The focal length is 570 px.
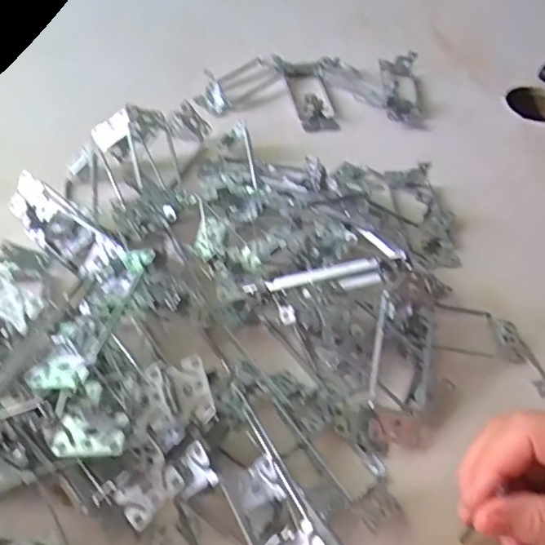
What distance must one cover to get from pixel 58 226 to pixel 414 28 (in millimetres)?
454

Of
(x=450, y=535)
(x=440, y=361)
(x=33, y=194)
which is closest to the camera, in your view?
(x=450, y=535)

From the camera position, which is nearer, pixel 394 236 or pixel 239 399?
pixel 239 399

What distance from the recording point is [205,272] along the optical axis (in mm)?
398

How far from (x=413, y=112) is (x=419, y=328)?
0.242 meters

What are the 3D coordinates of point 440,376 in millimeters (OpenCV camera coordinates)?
(107, 66, 362)

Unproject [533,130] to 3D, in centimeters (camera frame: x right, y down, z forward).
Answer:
(25.1, -13.7, 54.7)

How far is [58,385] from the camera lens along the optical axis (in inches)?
11.79

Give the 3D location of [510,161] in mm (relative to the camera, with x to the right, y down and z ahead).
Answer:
(245, -114, 586)

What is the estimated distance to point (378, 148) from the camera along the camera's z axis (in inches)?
20.35

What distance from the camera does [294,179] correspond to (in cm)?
45.7

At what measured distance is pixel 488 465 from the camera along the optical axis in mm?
285

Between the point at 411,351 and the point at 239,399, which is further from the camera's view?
the point at 411,351

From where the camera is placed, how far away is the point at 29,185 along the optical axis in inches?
16.30

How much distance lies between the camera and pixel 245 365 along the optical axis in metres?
0.352

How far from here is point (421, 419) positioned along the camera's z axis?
1.140 ft

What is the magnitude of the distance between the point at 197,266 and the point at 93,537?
177 mm

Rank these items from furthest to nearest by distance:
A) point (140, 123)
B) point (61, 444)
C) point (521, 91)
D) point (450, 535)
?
point (521, 91), point (140, 123), point (450, 535), point (61, 444)

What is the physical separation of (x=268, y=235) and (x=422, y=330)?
5.03 inches

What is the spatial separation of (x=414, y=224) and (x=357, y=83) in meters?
0.177

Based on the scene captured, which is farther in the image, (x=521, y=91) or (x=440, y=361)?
(x=521, y=91)

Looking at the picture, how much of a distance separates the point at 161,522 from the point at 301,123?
35.1cm

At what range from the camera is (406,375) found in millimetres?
365
